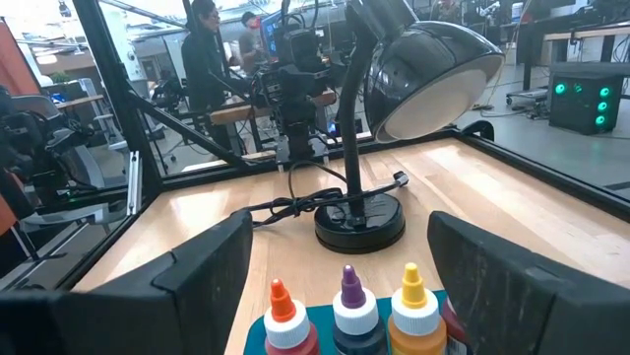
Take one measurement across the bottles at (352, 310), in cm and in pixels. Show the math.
Real size ~ 2.6 cm
Edge pixels: (334, 310), (377, 310)
Size in the image = 377 - 334 = 43 px
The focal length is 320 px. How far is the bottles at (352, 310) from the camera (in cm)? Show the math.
Depth = focal length * real size / size in the image = 320 * 2.6 / 43 = 19.3 cm
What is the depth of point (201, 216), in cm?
59.3
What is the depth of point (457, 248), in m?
0.088
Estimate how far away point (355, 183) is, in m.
0.464
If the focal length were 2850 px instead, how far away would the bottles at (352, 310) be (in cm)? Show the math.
Depth = focal length * real size / size in the image = 2850 * 2.6 / 43 = 172.3 cm
